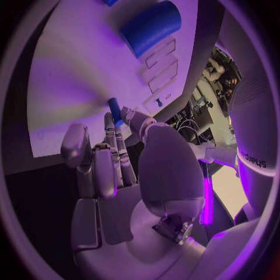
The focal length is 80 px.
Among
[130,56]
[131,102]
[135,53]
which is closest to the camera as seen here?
[135,53]

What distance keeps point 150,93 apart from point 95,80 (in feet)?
0.456

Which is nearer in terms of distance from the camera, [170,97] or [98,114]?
[98,114]

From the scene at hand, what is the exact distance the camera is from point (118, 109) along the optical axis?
0.391 ft

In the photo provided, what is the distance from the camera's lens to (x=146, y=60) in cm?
9.3

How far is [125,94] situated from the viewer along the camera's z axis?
147mm

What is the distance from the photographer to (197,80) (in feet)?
0.854

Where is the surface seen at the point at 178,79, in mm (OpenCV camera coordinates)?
(120, -144, 190)

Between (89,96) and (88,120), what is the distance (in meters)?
0.056

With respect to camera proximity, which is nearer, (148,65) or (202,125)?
(148,65)

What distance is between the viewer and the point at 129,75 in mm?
113

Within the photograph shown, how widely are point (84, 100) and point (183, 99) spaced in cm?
49.7

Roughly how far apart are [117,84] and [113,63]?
3.5 centimetres

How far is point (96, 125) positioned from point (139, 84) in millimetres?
123

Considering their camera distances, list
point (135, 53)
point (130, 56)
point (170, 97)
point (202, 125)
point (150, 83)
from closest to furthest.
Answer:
point (135, 53)
point (130, 56)
point (150, 83)
point (170, 97)
point (202, 125)

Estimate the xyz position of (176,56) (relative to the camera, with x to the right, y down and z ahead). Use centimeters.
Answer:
(7.8, -13.6, 11.6)

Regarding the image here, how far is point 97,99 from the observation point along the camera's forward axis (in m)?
0.117

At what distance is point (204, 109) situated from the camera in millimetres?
1170

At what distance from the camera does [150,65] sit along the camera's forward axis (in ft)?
0.335

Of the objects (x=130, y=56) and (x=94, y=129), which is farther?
(x=94, y=129)

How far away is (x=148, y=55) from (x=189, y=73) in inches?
7.63

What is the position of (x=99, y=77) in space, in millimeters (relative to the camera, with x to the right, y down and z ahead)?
(-53, -68, 88)

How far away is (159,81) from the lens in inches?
5.40
